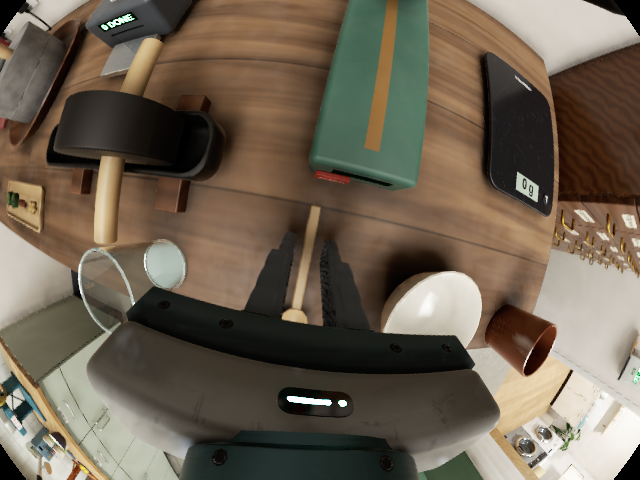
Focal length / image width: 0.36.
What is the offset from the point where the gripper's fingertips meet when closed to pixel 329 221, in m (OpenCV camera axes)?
(0.019, -0.025, 0.009)

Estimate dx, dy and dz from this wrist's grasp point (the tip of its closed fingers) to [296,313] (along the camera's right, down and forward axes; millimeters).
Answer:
(-13, 67, 14)

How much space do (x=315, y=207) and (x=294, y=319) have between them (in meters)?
0.116

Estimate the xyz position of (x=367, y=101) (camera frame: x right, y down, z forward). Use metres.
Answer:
(0.038, -0.110, 0.156)

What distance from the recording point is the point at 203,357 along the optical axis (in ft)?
0.165

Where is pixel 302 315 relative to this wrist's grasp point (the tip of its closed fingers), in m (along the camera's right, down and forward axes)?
(-0.007, 0.068, 0.012)

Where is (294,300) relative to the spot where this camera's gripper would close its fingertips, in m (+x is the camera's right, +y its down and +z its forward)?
(-0.015, 0.052, 0.010)

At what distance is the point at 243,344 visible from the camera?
60mm

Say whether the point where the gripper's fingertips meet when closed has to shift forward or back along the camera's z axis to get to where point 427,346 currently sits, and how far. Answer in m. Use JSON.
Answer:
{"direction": "back", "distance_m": 0.134}

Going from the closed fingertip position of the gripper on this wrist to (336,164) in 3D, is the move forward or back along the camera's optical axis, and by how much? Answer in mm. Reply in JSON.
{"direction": "back", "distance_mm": 45}

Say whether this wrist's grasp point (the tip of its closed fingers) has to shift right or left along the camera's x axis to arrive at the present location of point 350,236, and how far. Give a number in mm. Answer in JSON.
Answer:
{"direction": "right", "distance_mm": 40}

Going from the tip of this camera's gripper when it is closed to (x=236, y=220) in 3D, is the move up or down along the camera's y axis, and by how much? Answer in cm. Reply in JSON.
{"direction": "up", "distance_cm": 2.6}

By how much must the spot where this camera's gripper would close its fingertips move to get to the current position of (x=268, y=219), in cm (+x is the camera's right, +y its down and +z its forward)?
(-3.9, -2.7, 0.5)

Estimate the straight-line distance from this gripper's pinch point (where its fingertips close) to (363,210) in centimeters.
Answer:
6.5

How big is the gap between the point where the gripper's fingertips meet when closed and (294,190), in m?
0.056

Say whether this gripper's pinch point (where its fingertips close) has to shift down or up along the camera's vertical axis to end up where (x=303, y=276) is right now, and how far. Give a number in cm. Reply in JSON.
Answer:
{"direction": "down", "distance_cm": 2.7}

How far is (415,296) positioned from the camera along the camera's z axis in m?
0.230

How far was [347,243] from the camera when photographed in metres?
0.221
